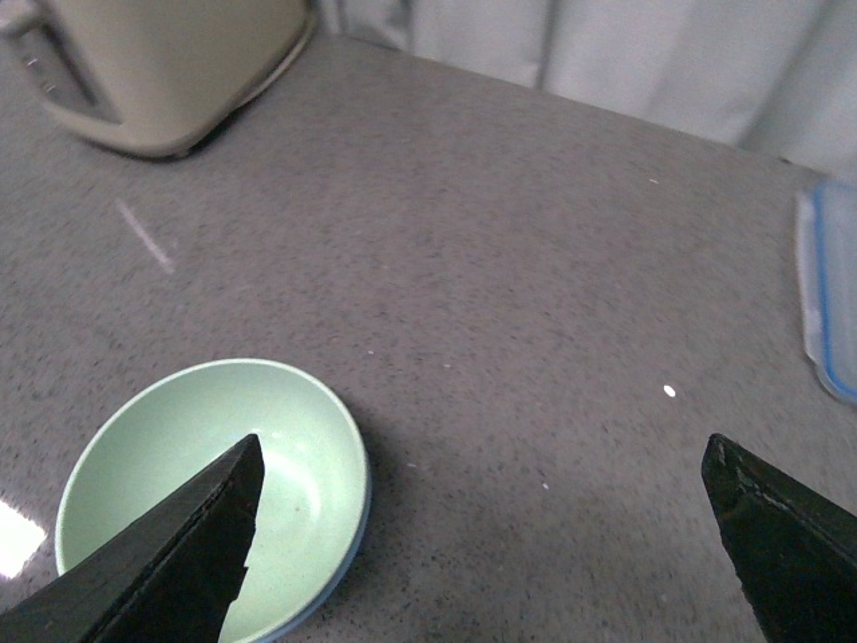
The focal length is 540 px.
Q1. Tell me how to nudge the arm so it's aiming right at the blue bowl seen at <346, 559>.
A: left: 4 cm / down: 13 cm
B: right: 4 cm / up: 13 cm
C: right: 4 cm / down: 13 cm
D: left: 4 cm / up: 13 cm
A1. A

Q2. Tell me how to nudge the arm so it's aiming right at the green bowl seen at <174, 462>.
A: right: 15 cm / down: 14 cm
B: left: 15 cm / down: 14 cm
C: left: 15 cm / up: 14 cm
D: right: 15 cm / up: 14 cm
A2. B

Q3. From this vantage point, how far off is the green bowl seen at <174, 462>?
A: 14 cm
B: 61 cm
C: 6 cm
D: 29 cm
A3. D

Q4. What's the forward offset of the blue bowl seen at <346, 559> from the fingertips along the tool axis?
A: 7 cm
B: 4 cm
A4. A

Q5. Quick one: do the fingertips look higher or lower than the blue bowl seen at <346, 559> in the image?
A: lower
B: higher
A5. B

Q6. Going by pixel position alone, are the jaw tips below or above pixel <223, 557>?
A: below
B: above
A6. B

